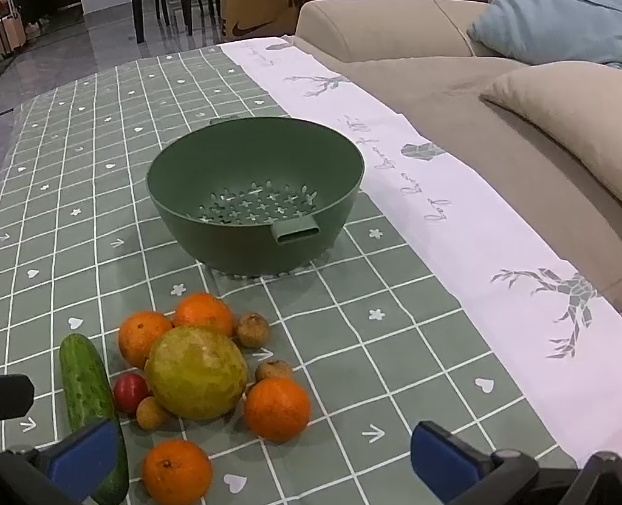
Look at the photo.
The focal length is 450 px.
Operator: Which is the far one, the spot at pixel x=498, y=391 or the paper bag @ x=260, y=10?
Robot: the paper bag @ x=260, y=10
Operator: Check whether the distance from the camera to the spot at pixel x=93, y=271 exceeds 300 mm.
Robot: yes
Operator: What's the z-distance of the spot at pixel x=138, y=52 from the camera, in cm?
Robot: It's about 261.9 cm away.
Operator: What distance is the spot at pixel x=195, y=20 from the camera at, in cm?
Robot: 309.8 cm, roughly.
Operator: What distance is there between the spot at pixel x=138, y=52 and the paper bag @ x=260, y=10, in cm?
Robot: I'd say 86.4 cm.
